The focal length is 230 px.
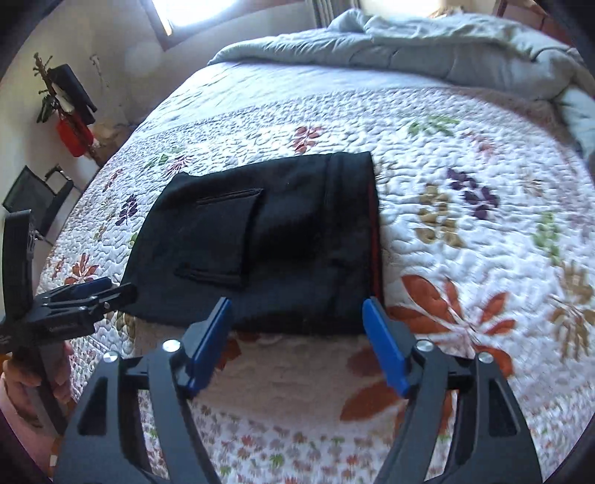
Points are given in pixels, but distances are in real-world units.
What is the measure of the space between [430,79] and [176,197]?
26.31 inches

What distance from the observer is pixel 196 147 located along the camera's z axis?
454 millimetres

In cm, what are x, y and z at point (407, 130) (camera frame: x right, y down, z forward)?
(18.1, -18.9, 31.4)

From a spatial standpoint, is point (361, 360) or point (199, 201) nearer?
point (361, 360)

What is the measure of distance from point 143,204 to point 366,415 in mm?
481

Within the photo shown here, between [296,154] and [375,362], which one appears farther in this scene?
[296,154]

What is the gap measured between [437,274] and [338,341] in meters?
0.111

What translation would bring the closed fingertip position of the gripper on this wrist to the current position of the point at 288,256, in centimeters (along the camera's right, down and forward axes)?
(-0.9, -2.7, 4.9)

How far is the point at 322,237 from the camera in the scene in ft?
0.559

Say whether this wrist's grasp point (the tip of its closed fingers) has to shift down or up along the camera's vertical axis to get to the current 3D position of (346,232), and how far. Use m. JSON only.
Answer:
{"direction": "up", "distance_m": 0.045}

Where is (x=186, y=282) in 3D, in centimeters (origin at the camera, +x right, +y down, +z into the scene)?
(-10.9, 3.6, 20.1)

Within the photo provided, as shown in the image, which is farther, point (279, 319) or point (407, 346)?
point (279, 319)

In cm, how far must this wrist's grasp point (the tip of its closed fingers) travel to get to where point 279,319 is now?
3.5

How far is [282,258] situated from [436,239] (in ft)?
0.514

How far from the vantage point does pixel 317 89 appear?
0.509m

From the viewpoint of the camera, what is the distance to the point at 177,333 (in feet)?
0.714

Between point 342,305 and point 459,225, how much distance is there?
0.169 m

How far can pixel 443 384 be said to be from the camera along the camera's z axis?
0.053 m

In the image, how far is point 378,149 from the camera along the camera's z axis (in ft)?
0.985

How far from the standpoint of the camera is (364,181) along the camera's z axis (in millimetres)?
168

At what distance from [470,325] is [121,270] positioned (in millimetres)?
463

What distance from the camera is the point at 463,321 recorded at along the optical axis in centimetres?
15.4

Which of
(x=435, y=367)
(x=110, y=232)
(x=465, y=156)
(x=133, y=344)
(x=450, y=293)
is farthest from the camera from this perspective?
(x=110, y=232)

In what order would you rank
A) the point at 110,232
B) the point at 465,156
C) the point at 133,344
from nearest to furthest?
the point at 133,344, the point at 465,156, the point at 110,232

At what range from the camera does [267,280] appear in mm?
176

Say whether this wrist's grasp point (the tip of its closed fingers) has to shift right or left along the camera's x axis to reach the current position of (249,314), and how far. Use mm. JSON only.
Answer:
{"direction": "left", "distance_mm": 38}

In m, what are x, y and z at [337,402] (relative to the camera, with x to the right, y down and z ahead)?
(0.033, 0.133, 0.157)
